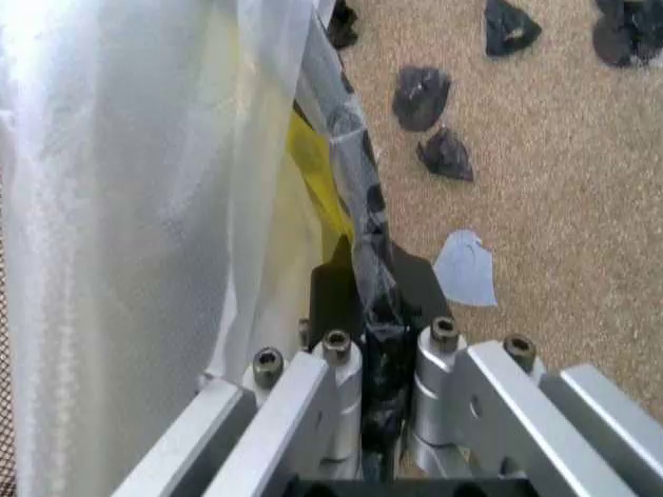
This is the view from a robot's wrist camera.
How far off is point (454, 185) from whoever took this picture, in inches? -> It's 13.5 in away.
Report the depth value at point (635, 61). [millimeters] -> That's 317 mm.
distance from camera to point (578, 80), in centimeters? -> I'd estimate 32.9 cm.
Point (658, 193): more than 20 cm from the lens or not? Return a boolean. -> True
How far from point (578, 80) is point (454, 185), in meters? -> Looks like 0.137 m.
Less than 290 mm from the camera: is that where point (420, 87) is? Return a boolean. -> False
